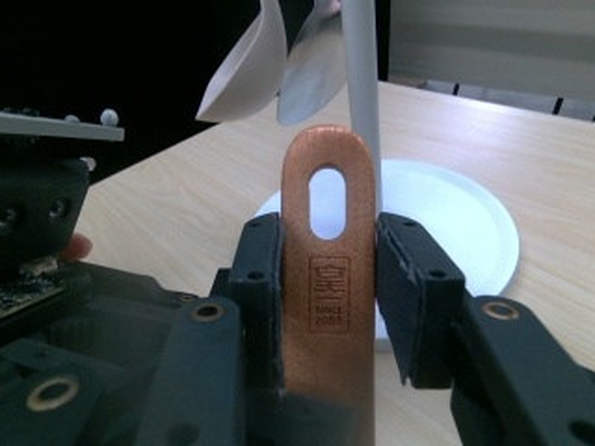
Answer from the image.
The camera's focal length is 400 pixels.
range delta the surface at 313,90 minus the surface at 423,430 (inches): 3
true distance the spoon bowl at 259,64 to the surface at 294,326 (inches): 7
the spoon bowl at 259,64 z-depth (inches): 9
